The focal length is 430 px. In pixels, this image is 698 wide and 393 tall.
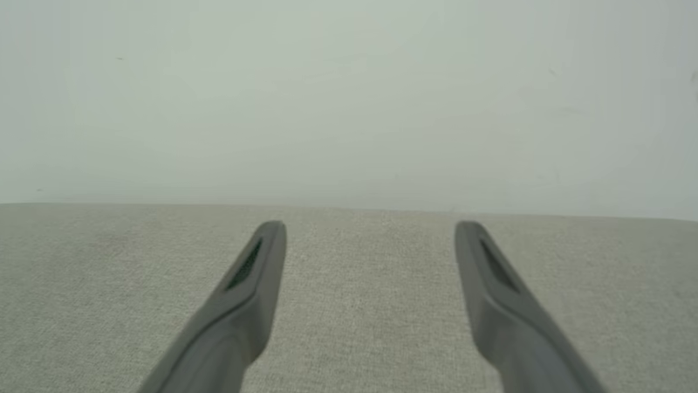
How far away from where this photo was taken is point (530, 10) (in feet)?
1.733

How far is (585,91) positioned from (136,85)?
2.150ft

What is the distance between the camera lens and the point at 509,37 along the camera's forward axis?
54.5 cm

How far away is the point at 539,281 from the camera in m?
0.343

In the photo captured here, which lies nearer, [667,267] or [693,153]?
[667,267]

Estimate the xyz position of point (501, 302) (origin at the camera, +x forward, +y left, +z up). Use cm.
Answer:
(7.7, -2.8, -2.0)

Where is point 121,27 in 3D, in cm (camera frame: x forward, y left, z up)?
(63.5, 33.4, 24.8)

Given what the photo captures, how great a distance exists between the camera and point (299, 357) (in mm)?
287

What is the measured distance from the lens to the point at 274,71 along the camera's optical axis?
0.621 m

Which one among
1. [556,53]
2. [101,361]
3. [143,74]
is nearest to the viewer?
[101,361]

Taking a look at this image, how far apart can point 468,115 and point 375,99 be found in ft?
0.435

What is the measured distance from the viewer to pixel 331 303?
1.099 ft

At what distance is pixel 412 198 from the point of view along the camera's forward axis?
2.193 ft

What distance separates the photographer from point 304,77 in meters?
0.616

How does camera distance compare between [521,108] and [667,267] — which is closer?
[667,267]

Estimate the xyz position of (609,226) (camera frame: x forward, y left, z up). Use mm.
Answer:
(431, -272, -31)

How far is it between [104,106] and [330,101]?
14.86 inches

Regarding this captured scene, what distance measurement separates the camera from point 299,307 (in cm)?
33.2

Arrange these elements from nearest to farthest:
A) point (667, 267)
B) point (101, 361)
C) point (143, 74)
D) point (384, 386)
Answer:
point (384, 386), point (101, 361), point (667, 267), point (143, 74)

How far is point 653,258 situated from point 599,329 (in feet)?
0.425

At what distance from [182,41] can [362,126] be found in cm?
28.7

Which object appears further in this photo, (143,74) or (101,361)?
(143,74)

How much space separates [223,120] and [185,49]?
0.113 m
